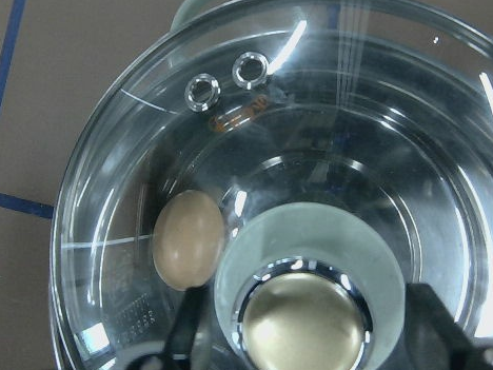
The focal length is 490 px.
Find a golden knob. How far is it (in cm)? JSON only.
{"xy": [302, 328], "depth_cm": 15.1}
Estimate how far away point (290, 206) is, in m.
0.175
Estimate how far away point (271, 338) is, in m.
0.152
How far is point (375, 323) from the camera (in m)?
0.157
